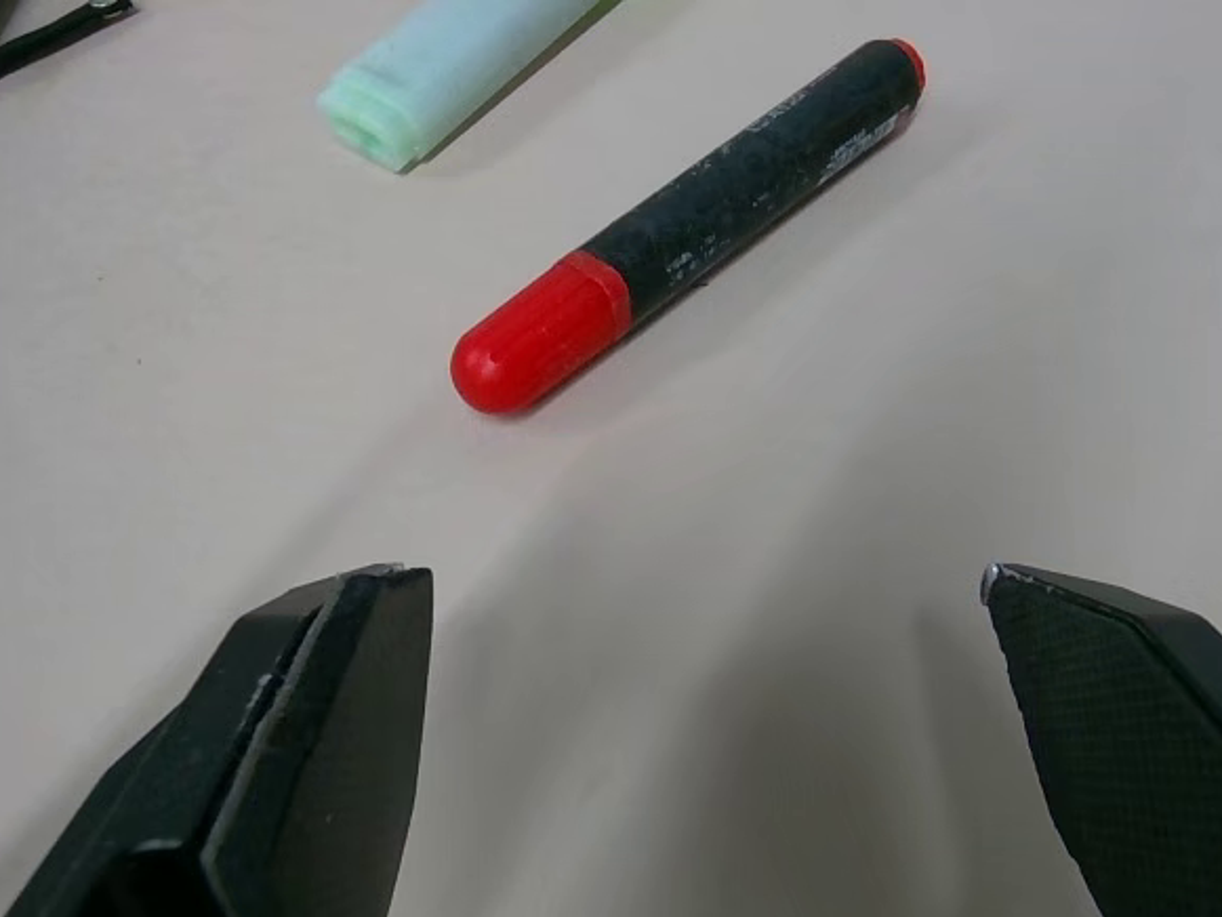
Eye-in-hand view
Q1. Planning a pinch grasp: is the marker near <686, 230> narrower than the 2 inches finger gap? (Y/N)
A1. Y

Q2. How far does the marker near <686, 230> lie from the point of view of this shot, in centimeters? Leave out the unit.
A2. 15.2

